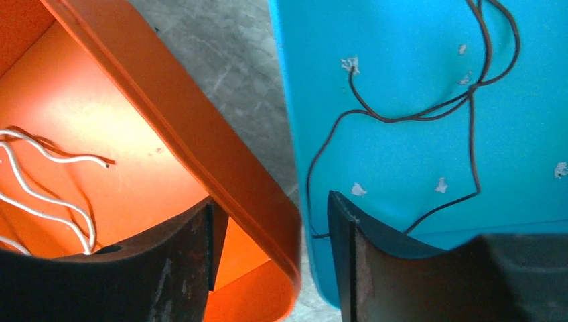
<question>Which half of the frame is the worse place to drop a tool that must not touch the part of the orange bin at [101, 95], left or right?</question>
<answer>left</answer>
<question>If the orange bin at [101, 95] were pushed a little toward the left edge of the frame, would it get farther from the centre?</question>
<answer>yes</answer>
